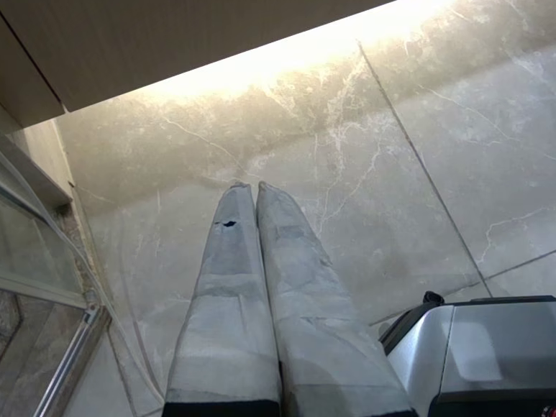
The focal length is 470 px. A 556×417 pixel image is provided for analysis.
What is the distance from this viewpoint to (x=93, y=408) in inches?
22.92

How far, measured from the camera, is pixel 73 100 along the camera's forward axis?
1.635 feet

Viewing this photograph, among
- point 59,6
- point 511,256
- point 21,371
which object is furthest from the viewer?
point 511,256

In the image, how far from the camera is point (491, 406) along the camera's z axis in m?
0.474

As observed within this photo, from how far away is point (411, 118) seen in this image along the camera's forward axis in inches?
30.72

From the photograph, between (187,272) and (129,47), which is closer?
(129,47)

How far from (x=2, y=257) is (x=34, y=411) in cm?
28.4

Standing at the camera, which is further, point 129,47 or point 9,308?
point 9,308

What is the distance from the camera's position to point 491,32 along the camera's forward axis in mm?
846

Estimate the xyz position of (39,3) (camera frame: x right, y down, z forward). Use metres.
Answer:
(-0.196, -0.170, 0.366)

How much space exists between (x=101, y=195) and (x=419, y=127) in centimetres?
50.5

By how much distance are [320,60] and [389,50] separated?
11.6 cm

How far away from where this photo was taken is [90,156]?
693 millimetres

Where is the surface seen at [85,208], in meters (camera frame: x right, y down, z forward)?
(-0.287, 0.000, 0.666)

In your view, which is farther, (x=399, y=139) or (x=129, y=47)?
(x=399, y=139)

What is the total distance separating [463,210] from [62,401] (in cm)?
63.0

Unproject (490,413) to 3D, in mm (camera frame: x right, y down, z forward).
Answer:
(200, 197, 475)

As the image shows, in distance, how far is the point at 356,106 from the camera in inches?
30.50

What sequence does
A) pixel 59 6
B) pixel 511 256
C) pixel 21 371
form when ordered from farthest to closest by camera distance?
pixel 511 256
pixel 21 371
pixel 59 6

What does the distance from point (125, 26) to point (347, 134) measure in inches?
16.26

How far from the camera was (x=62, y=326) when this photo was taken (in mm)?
594

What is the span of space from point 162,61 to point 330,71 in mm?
354

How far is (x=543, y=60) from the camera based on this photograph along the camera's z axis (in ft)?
2.763
